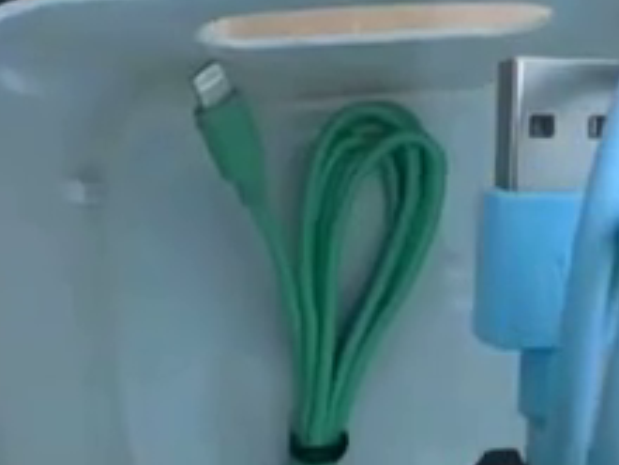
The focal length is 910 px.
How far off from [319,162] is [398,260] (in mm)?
28

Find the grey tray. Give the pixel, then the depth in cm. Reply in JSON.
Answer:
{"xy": [74, 181], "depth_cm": 20.0}

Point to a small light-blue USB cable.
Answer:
(566, 294)

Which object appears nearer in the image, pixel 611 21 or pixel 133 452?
pixel 611 21

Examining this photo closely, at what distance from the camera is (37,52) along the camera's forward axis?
156mm

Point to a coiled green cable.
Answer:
(336, 311)

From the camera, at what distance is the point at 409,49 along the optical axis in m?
0.178

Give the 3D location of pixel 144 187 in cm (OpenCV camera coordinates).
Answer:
(-3.5, -0.9, 21.1)

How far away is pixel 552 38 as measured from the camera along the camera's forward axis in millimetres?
167

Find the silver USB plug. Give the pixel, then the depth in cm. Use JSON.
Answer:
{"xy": [547, 119], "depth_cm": 9.0}

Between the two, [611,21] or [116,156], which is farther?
[116,156]

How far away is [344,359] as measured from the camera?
0.677ft

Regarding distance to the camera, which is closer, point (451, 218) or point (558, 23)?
point (558, 23)

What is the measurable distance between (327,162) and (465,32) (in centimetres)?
4.5

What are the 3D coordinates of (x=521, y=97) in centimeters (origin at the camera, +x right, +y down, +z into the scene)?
(2.1, -1.3, 9.0)

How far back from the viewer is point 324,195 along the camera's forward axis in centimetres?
20.2

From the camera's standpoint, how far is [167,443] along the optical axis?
21.5 cm

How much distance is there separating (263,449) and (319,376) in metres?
0.026

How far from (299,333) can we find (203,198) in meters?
0.037

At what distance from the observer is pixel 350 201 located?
0.668ft

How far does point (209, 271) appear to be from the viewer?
0.213 metres
